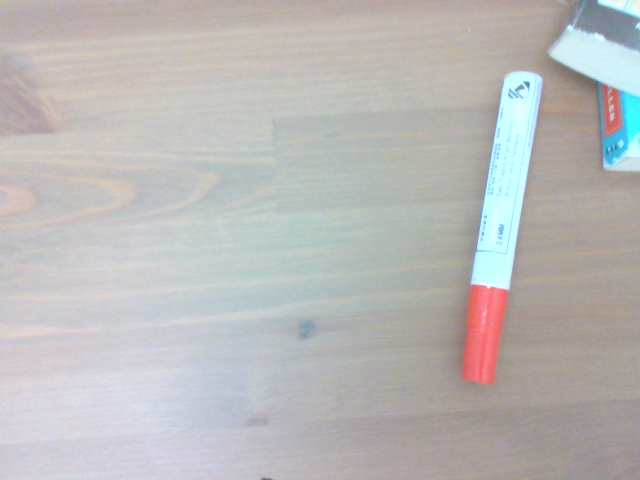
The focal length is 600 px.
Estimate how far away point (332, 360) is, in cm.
26.4
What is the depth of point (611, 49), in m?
0.239
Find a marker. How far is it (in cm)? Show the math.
Position in the image: (523, 85)
Endpoints: (474, 381), (524, 72)
Apparent size = sqrt((524 - 474)**2 + (381 - 72)**2) = 313 px
True size ~ 13.3 cm
Depth = focal length * true size / apparent size = 600 * 13.3 / 313 = 25.5 cm
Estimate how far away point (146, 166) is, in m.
0.276
